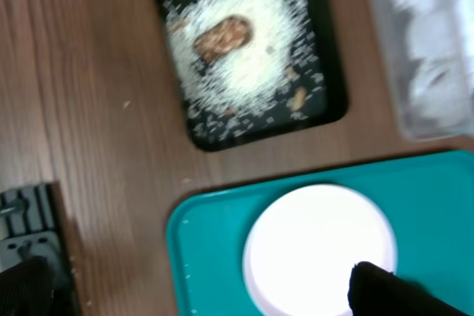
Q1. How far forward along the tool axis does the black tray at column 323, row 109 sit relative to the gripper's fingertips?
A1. Roughly 30 cm.

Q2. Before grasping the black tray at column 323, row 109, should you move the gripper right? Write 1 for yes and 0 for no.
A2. 1

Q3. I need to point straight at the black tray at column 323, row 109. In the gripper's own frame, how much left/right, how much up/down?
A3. Right: 15 cm; down: 4 cm.

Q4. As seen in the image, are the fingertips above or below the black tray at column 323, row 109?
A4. Below.

